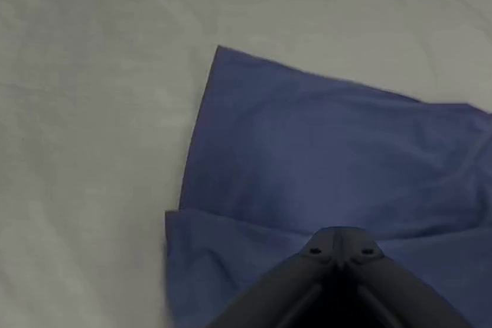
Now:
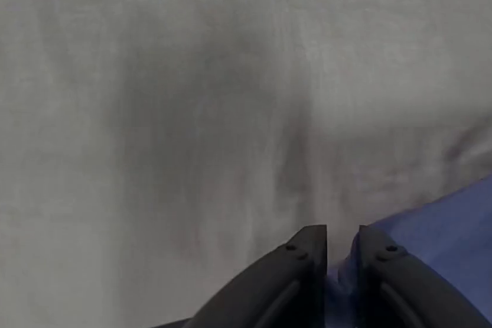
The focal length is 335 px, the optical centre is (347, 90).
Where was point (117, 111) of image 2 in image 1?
[135, 53]
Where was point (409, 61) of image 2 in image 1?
[319, 56]
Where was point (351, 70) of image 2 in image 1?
[279, 55]
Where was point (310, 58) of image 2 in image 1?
[255, 46]
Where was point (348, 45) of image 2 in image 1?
[280, 43]
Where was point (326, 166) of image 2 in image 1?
[253, 96]
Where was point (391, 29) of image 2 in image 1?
[310, 39]
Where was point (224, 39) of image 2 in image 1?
[206, 30]
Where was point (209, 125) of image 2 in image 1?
[188, 66]
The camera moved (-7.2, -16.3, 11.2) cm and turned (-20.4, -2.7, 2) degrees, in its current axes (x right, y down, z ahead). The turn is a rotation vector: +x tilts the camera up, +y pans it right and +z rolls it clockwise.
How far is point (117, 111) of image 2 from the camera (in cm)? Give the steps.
Same point in image 1: (135, 53)
Lens distortion: too large to triangulate
Estimated depth ≈ 19.5 cm
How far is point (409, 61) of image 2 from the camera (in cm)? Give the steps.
Same point in image 1: (319, 56)
Lens distortion: small
Corrected for the turn = (319, 56) rotated by (20.4, 2.7, -2) degrees = (329, -74)
Disparity in y = -74 - 61 = -135 px
Pixels from centre = -74 - 90 = -164 px
Depth = (focal length · move down - pixels from centre · move ahead) / disparity = (335 · (-16.3) - (-164) · 11.2) / (-135) = (-5460.5 - (-1836.8)) / (-135) = -3623.7 / (-135) = 26.8 cm
